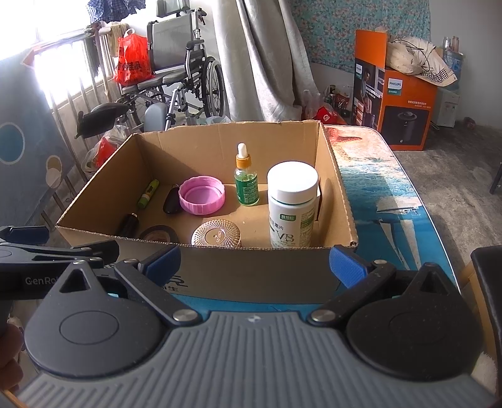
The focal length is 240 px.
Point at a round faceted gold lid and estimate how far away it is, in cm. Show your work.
Location: (216, 233)
Edge pixels: (193, 232), (240, 234)
Span in pixels = √((240 - 193)² + (234 - 232)²) = 47 px
Actual span ≈ 5.7 cm
Distance from the camera = focal length × actual span / span in pixels = 240 × 5.7 / 47 = 29.1 cm
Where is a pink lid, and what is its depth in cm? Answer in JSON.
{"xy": [202, 195], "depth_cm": 38.4}
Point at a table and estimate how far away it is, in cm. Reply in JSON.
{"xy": [386, 195], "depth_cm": 36.1}
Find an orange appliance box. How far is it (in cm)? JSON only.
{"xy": [398, 93], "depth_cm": 109.6}
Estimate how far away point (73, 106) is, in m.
1.164
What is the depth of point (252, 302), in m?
0.241
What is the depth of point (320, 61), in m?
1.690
